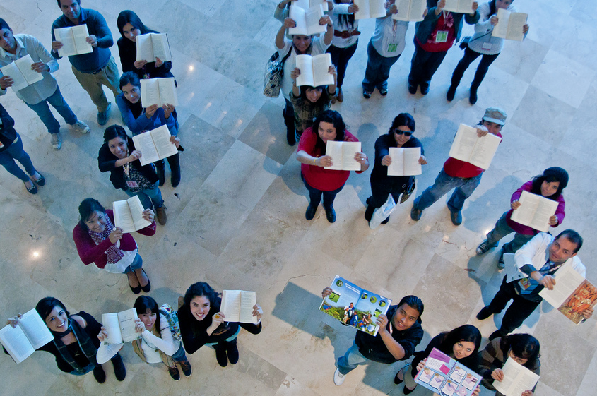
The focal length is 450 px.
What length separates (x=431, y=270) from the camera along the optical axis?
15.8 feet

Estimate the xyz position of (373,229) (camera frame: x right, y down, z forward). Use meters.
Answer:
(0.83, 0.34, 4.97)

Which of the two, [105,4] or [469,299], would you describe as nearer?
[469,299]

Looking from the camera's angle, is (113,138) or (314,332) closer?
(113,138)

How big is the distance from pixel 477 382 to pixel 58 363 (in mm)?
3355

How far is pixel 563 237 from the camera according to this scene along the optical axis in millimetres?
3670

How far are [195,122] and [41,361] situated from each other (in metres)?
3.00

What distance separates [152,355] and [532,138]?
16.2 feet

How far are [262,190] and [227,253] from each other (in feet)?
2.72

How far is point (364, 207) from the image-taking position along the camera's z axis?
5072 millimetres

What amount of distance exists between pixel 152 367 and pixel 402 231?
2931mm

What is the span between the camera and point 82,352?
11.9ft

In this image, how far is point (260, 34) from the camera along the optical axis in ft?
19.5

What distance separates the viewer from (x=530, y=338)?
3399mm

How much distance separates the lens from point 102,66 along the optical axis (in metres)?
4.69

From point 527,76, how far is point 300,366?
4.64 meters

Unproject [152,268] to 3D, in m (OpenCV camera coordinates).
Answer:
(-1.55, 0.75, 4.69)

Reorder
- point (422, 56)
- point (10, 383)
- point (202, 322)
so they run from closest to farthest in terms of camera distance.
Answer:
point (202, 322) → point (10, 383) → point (422, 56)

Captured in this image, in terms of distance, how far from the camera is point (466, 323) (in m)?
4.69

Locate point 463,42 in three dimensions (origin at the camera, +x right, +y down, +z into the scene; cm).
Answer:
(183, -173, 498)

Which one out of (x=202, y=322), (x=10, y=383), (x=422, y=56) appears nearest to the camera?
(x=202, y=322)

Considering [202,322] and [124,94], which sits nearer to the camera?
[202,322]

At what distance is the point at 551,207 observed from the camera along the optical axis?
3881 millimetres
